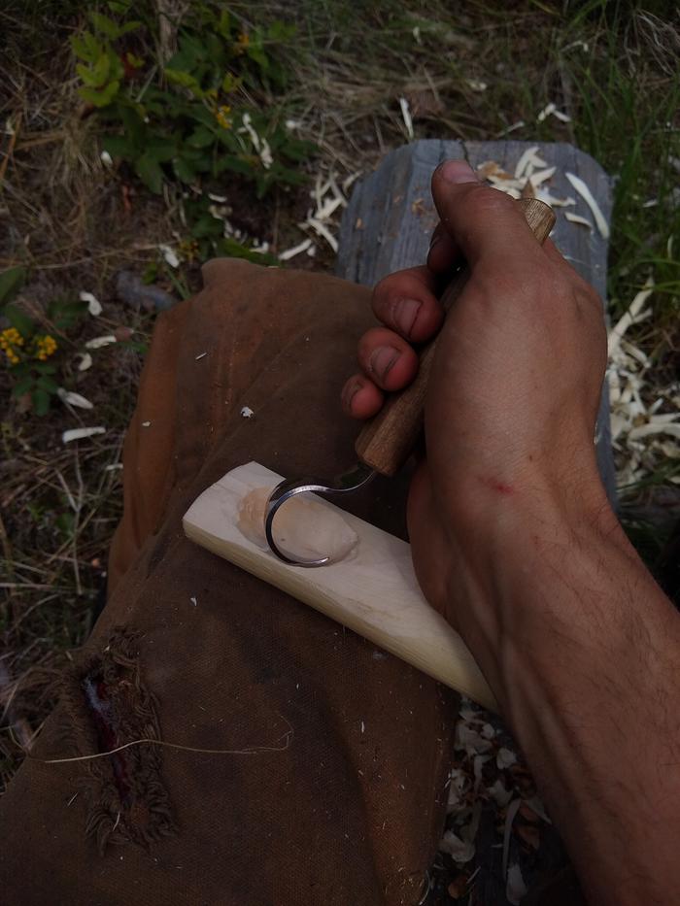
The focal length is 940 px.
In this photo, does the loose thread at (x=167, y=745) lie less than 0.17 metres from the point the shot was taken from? no
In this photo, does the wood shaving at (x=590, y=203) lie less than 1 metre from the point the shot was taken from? yes
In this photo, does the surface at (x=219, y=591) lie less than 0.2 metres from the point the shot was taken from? no
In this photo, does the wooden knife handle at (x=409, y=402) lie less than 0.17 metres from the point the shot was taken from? no
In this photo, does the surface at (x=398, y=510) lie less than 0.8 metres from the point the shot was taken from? yes
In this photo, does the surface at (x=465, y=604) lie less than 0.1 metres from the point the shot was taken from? no
